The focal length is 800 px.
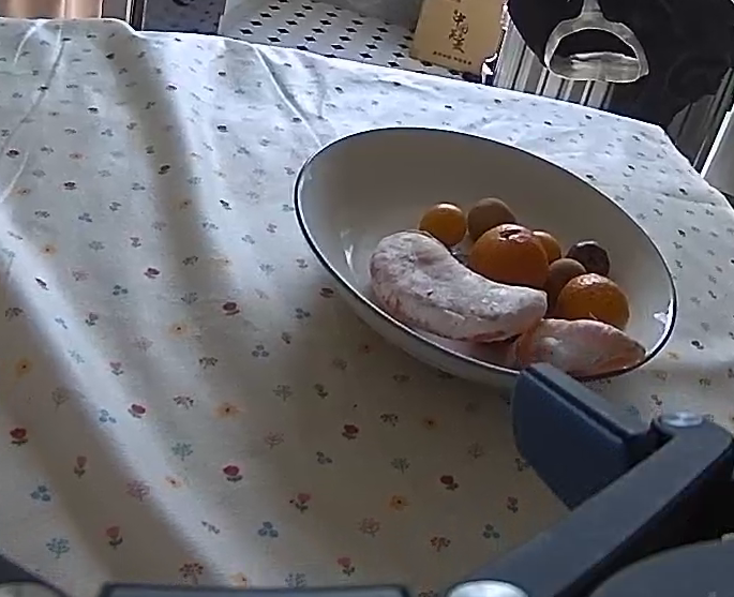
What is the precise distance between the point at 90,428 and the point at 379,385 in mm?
130

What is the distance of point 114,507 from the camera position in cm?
26.6

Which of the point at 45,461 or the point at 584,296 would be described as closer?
the point at 45,461

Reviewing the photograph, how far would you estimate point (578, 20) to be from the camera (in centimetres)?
126.2

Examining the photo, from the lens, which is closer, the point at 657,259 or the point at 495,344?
the point at 495,344

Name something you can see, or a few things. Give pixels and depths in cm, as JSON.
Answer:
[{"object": "flowered tablecloth", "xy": [49, 218], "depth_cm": 37.9}, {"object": "white bowl", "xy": [607, 205], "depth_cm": 45.8}]

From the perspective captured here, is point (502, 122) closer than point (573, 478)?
No

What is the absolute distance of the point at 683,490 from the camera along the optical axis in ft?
0.272

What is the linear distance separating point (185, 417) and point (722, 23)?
1216 mm

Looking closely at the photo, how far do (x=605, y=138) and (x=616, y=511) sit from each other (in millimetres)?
599

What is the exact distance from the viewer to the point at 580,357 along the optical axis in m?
0.327

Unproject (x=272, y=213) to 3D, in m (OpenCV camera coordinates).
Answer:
(-0.052, -0.046, 0.433)

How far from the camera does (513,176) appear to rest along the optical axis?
0.476 meters

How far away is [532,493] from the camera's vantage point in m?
0.328

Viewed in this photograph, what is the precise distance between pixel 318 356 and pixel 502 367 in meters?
0.083

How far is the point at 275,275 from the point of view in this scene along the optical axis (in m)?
0.394

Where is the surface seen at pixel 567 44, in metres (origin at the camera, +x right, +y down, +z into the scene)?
(0.354, -0.423, 1.294)

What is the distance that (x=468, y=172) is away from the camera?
47.3 cm
